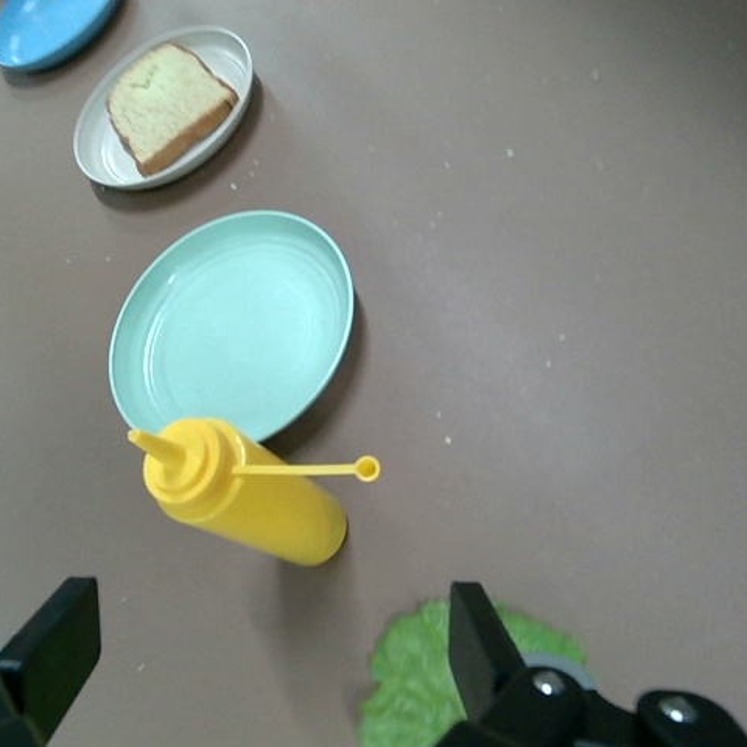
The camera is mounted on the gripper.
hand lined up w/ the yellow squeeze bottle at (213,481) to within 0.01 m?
nope
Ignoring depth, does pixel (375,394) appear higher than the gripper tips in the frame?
yep
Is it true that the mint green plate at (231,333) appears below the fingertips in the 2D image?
nope
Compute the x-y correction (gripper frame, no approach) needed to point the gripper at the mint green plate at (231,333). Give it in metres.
left: 0.054 m, then up: 0.057 m
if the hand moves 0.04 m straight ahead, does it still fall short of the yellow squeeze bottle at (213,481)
yep
